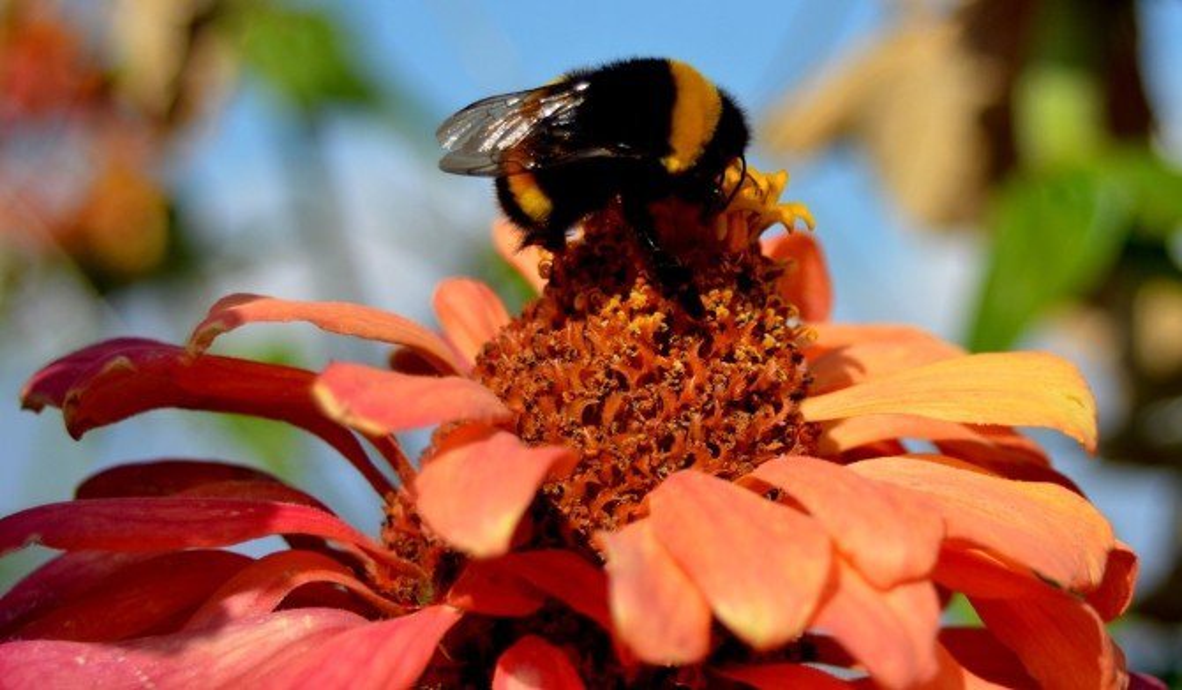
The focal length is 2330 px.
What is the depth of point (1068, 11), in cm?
31.3
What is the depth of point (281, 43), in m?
0.310
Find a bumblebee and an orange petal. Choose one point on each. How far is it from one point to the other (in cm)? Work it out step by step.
Bumblebee: at (602, 150), depth: about 14.8 cm
Orange petal: at (974, 396), depth: about 14.8 cm
Offset in the image plane: about 2.8 cm
Depth offset = 14.8 - 14.8 = 0.0 cm
Straight-line distance = sqrt(offset in the image plane^2 + depth offset^2) = sqrt(2.8^2 + 0.0^2) = 2.8 cm
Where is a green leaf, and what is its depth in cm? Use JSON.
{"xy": [1047, 247], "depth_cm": 24.8}
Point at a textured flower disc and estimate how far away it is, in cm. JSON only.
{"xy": [651, 369], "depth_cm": 14.6}
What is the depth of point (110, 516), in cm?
13.6
